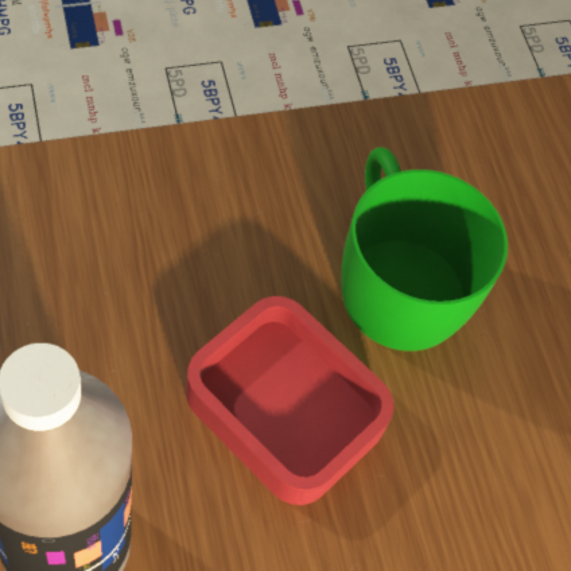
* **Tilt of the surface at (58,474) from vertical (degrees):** 27
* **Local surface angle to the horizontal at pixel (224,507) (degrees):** 0
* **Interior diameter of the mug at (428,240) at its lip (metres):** 0.085
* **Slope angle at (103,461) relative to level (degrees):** 63
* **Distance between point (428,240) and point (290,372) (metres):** 0.128
